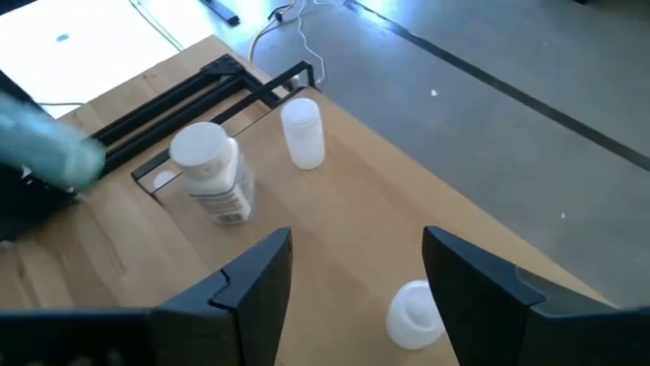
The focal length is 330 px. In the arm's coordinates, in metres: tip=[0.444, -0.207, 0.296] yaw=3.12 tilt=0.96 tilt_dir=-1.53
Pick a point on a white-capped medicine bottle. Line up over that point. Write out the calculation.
White-capped medicine bottle: pixel (206, 156)
Where the gripper would land: (365, 330)
Error right in the picture ≈ -0.101 m
Error up in the picture ≈ 0.095 m
Picture right, in the arm's axes = (cos(yaw), sin(yaw)) = (cos(3.12), sin(3.12)) = (-1.000, 0.022)
Picture up, in the arm's axes = (-sin(yaw), cos(yaw)) = (-0.022, -1.000)
Move = error right × picture right + error up × picture up = -0.101 × (-1.000, 0.022) + 0.095 × (-0.022, -1.000) = (0.099, -0.097) m
Goal = tip + move = (0.444, -0.207) + (0.099, -0.097) = (0.543, -0.304) m
Distance to move = √(0.099² + (-0.097)²) = 0.139 m
Lined up to begin with (within 0.02 m)? 0.139 ≥ 0.02, so no
